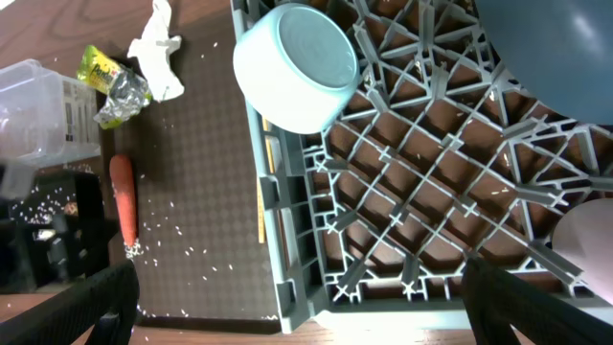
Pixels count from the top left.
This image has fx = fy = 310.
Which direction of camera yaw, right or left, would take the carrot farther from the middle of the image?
right
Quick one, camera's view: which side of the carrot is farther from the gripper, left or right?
left
